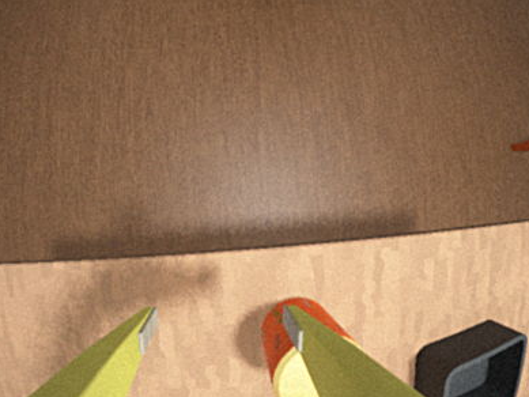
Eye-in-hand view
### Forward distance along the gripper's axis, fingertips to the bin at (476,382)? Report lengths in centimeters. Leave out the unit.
13.6

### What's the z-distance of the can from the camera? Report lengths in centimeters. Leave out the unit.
20.5

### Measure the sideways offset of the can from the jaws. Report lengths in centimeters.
right 4.7

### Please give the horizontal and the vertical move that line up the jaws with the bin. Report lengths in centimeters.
right 36.1 and down 19.3

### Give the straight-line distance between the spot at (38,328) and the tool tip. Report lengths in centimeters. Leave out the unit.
28.9

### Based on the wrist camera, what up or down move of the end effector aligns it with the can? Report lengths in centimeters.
down 5.4

